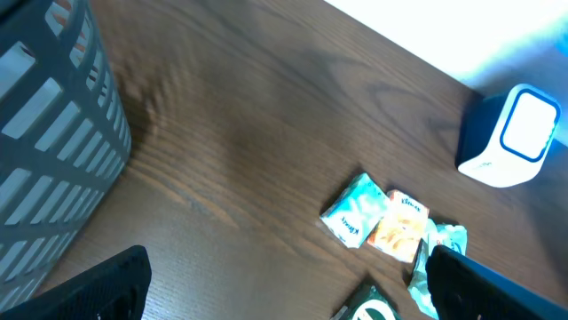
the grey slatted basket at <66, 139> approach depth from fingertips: 81 mm
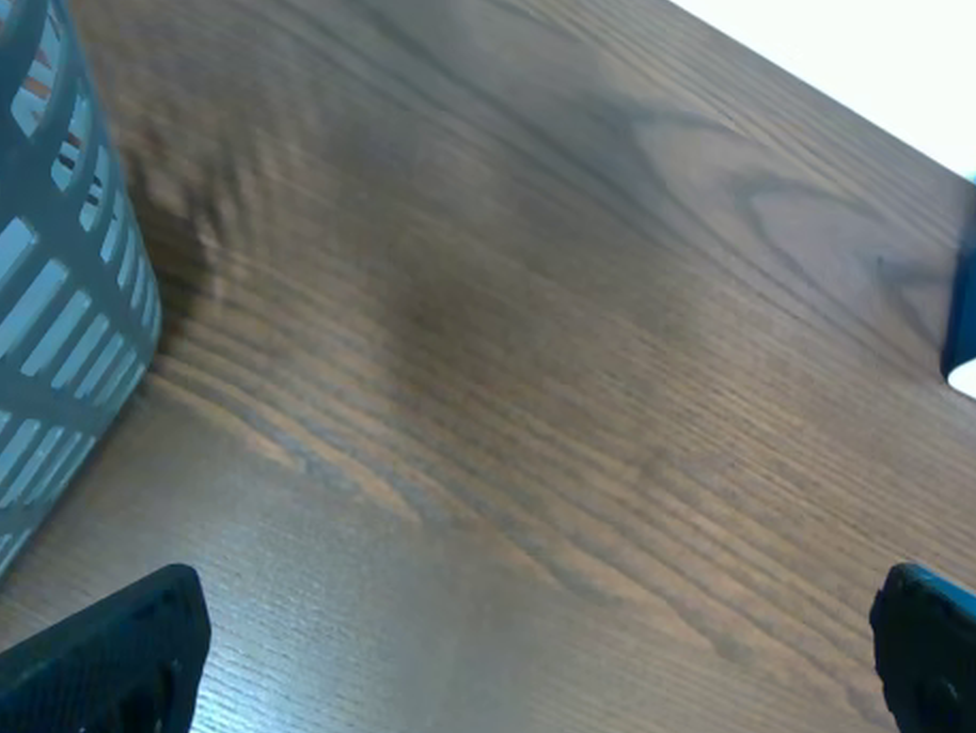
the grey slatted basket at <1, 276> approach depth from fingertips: 106 mm
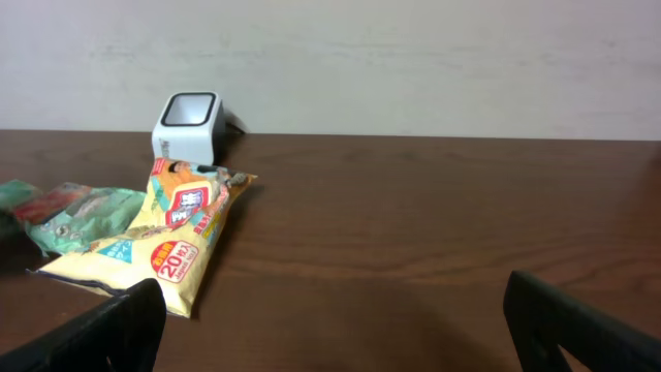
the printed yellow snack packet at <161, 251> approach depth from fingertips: 166 mm
